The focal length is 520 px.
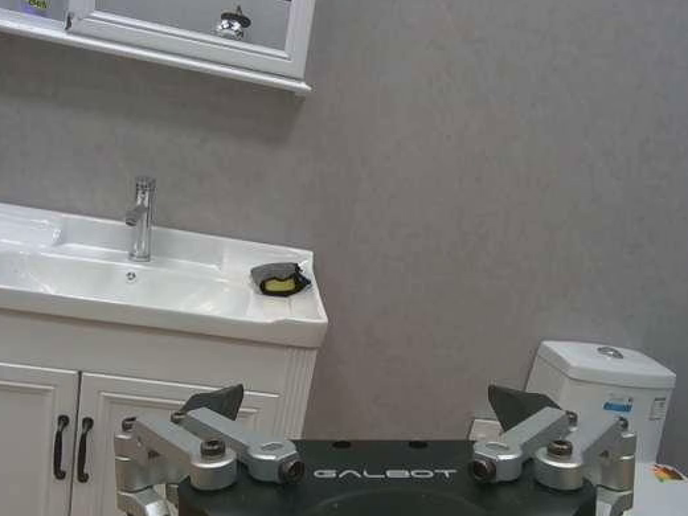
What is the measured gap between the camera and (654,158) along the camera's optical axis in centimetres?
128.0

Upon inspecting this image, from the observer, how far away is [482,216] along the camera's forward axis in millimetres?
1274

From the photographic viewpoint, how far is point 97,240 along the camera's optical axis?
1158mm

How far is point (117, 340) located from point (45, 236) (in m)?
0.483

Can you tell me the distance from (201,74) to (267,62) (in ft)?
0.593

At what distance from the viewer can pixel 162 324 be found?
785 mm

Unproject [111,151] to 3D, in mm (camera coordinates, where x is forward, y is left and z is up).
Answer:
(1151, 521, 239)

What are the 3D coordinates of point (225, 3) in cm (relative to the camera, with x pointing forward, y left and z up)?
(105.2, 24.1, 51.8)

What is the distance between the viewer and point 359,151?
1.219m

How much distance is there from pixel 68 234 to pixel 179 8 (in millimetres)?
547

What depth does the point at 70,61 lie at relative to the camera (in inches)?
43.27

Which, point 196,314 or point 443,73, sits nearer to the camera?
point 196,314

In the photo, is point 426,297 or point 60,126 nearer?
point 60,126

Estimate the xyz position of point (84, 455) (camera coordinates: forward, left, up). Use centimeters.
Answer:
(82.3, 42.8, -32.6)

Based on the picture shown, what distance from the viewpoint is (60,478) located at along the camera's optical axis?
2.732 ft

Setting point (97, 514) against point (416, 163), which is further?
point (416, 163)

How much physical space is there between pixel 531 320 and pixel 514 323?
0.155 feet

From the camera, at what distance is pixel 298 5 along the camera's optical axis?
1.035 metres

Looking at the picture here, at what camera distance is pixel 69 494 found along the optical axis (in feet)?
2.776

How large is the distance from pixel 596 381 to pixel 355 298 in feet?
2.010

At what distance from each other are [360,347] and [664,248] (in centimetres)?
84.0
